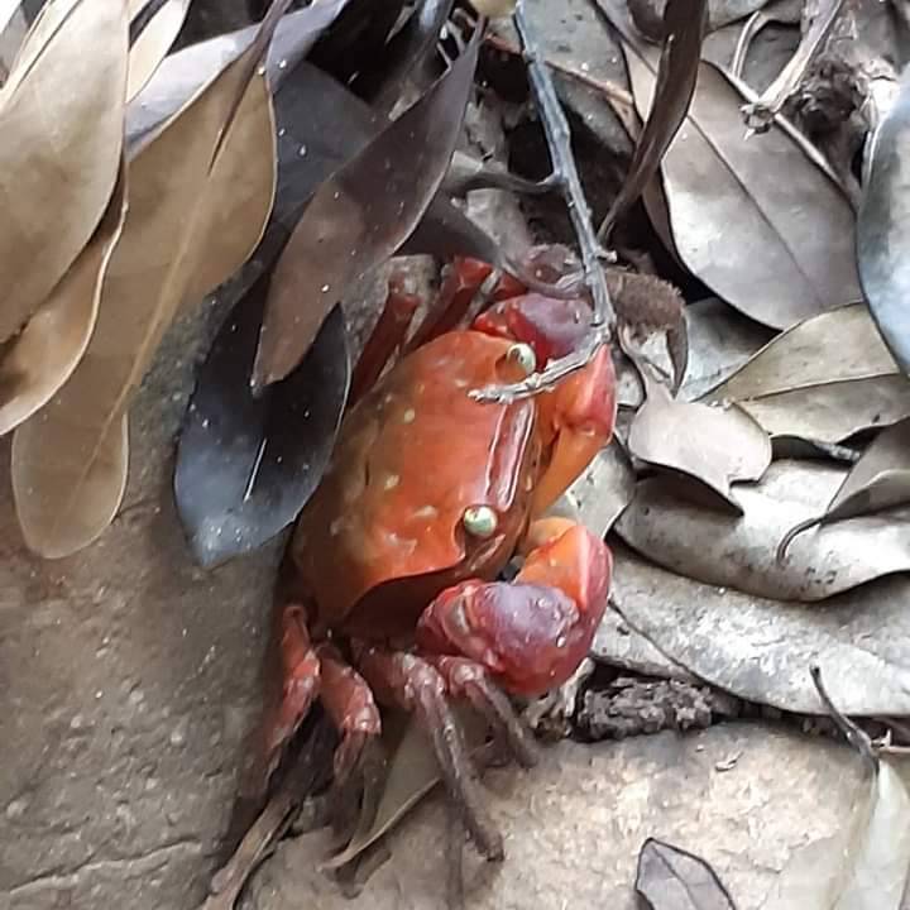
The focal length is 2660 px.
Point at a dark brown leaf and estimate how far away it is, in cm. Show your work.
Pixel: (360, 219)
Endpoints: (254, 381), (479, 34)
Span in pixels = sqrt((479 - 254)^2 + (381 - 34)^2) = 414 px
True span: about 4.6 cm
Distance = focal length * true span / span in pixels = 2660 * 4.6 / 414 = 29.6 cm
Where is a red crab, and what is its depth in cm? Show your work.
Pixel: (449, 542)
Endpoints: (338, 780), (535, 295)
Span in pixels = sqrt((535 - 338)^2 + (780 - 295)^2) = 523 px
True span: about 6.6 cm
Distance = focal length * true span / span in pixels = 2660 * 6.6 / 523 = 33.6 cm
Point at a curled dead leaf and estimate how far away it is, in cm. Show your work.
Pixel: (145, 298)
Endpoints: (32, 545), (255, 48)
Span in pixels = sqrt((255 - 32)^2 + (545 - 48)^2) = 545 px
True span: about 5.8 cm
Distance = focal length * true span / span in pixels = 2660 * 5.8 / 545 = 28.3 cm
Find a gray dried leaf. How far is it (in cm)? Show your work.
Pixel: (752, 205)
Endpoints: (603, 0), (825, 309)
Span in pixels = sqrt((825 - 603)^2 + (309 - 0)^2) = 380 px
True span: about 5.3 cm
Distance = focal length * true span / span in pixels = 2660 * 5.3 / 380 = 37.1 cm
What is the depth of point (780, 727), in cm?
34.1
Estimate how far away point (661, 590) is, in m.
0.350
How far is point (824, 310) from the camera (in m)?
0.360
